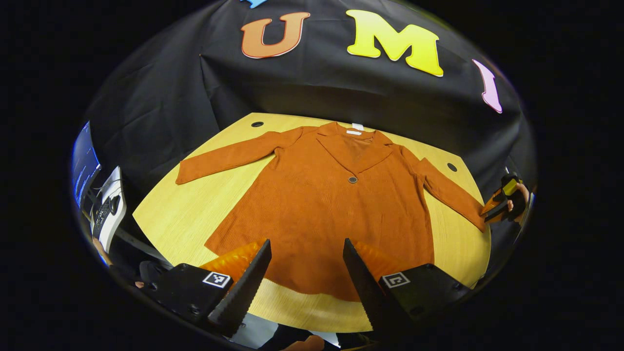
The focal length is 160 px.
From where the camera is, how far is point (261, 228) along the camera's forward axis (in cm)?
27.4

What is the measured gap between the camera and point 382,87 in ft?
1.386

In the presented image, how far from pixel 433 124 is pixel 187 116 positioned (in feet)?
3.859

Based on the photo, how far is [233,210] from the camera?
302 millimetres

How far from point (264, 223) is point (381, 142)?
17.94 inches

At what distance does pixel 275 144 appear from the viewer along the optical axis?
476 mm

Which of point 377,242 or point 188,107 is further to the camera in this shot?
point 188,107

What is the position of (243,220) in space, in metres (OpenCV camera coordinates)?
(-0.137, 0.100, 0.285)

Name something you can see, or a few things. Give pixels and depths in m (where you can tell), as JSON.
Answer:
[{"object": "orange jacket", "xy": [321, 209], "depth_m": 0.309}, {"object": "keyboard", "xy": [108, 209]}, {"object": "monitor", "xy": [83, 163]}, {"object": "tabletop", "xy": [257, 124], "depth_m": 0.620}, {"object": "yellow wooden table", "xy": [180, 214], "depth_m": 0.274}]

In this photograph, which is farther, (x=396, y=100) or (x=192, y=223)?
(x=396, y=100)

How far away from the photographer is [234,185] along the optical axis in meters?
0.359

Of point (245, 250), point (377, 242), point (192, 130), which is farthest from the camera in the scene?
point (192, 130)

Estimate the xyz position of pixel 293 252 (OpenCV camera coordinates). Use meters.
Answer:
(-0.029, 0.146, 0.239)

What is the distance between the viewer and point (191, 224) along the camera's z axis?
10.24 inches

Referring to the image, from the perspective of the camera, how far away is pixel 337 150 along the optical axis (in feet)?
1.508

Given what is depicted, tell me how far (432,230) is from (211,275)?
1.271ft

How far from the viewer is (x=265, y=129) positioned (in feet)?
1.883

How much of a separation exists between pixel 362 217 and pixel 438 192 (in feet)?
0.827
